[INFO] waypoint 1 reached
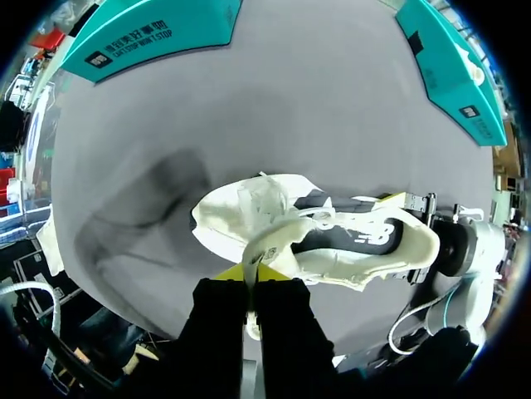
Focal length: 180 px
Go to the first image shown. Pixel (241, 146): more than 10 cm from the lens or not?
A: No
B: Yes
B: Yes
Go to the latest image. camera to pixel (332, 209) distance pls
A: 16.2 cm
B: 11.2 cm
A: 16.2 cm
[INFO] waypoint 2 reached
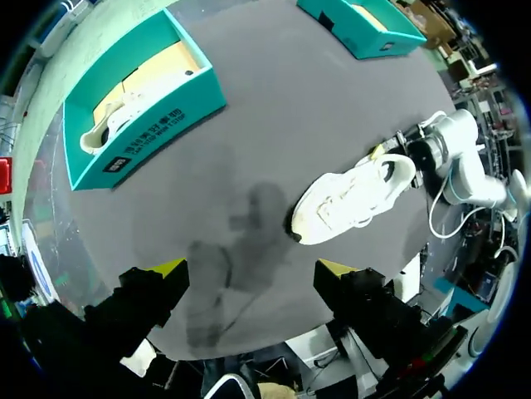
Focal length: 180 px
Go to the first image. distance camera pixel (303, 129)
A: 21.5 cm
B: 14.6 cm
A: 21.5 cm
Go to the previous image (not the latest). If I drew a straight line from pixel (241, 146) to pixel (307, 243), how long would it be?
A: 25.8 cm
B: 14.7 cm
B: 14.7 cm
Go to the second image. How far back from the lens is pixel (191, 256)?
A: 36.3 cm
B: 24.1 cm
A: 36.3 cm
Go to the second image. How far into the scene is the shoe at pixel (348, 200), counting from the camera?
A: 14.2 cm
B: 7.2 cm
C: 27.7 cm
C: 27.7 cm
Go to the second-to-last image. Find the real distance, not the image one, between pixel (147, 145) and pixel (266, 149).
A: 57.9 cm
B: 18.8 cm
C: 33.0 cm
B: 18.8 cm
